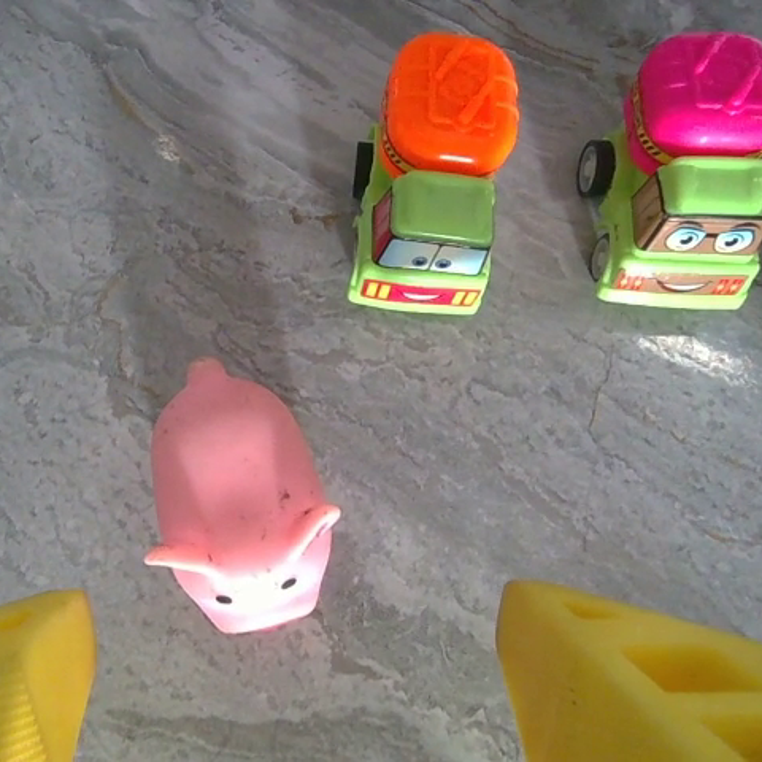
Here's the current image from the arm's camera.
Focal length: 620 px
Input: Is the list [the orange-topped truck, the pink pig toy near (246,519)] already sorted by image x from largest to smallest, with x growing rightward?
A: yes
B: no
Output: A
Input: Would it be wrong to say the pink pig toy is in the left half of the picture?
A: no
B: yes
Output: A
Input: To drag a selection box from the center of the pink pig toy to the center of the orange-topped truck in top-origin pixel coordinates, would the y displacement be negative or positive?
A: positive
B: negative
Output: B
